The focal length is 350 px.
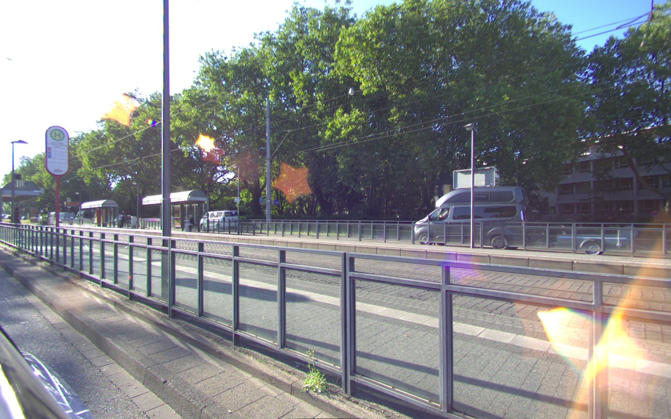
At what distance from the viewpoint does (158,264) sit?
8860mm

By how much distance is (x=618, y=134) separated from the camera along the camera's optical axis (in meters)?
33.3

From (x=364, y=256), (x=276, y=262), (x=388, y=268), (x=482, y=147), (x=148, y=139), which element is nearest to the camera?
(x=388, y=268)

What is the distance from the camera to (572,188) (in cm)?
5887

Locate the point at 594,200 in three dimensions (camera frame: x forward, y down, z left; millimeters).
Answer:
(47415, -982, -35968)

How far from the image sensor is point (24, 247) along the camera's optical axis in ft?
38.7

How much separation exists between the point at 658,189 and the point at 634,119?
26.4ft

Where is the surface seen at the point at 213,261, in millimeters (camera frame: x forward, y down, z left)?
(11785, 1760, 3951)

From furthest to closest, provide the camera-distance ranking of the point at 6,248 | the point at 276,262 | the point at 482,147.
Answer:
the point at 482,147
the point at 6,248
the point at 276,262

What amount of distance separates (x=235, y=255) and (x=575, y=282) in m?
11.0

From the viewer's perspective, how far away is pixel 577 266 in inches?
345

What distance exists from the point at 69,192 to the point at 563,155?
93303 mm

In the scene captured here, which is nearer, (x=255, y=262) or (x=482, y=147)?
(x=255, y=262)

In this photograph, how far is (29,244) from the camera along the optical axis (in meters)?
10.9

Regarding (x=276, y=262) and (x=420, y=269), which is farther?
(x=276, y=262)

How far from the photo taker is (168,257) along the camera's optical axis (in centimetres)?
1320

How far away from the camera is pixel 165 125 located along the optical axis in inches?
185

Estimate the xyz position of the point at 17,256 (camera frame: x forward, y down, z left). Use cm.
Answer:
(1159, 156, 1041)

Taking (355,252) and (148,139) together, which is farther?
(148,139)

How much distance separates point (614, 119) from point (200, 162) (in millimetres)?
46126

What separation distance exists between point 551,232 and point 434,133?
16.9 metres

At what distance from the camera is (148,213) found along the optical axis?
230ft

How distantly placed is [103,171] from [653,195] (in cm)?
7740
